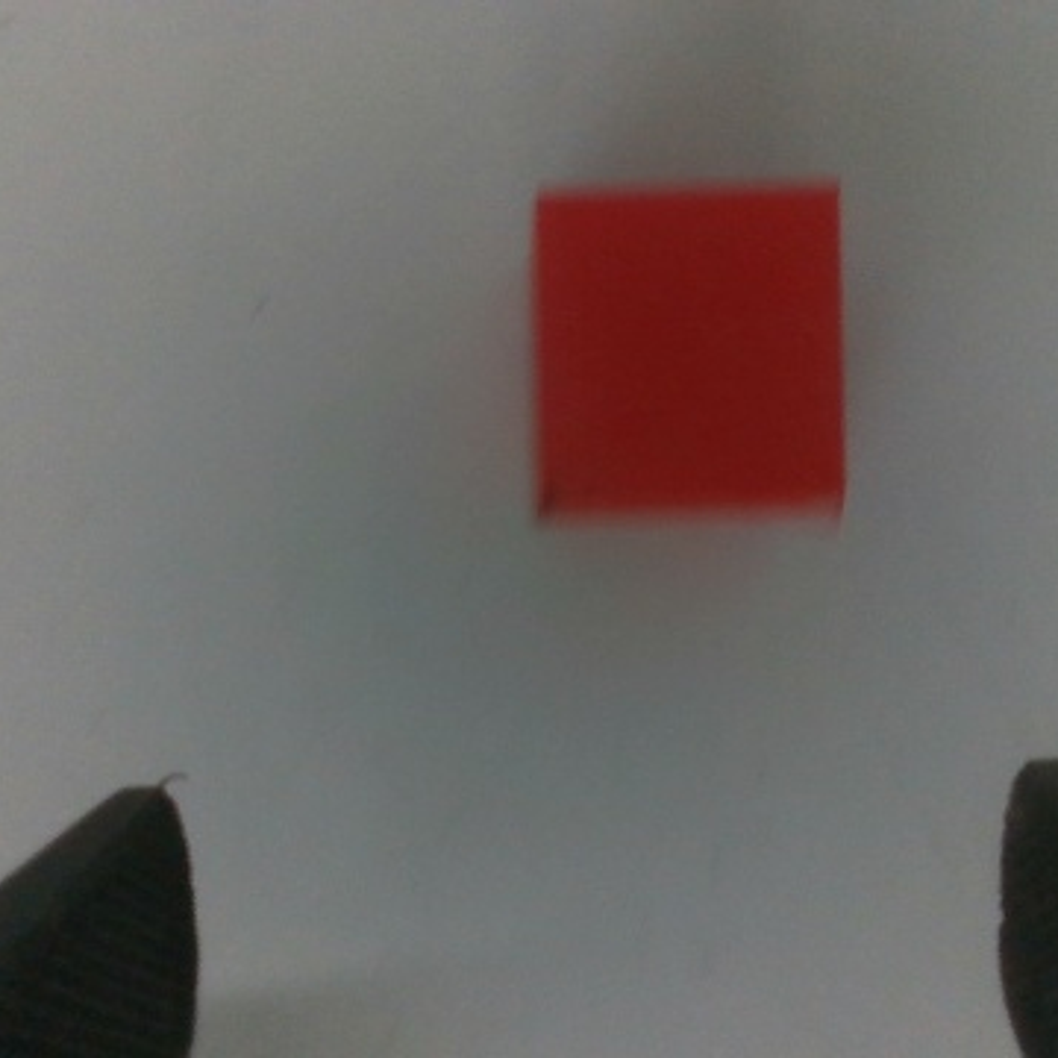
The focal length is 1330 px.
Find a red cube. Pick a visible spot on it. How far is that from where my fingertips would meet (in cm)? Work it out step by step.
Where the fingertips would meet: at (599, 876), depth ≈ 11.9 cm
Red cube: at (689, 274), depth ≈ 21.2 cm
Forward = object depth - fingertip depth = 21.2 - 11.9 = 9.3 cm
Right of the fingertips ≈ 1.7 cm
Down from the fingertips ≈ -7.2 cm
Straight-line distance = √(forward² + right² + down²) = √(9.3² + 1.7² + (-7.2)²) = 11.9 cm
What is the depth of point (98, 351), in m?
0.26
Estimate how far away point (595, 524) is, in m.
0.26
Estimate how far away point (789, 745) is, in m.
0.26
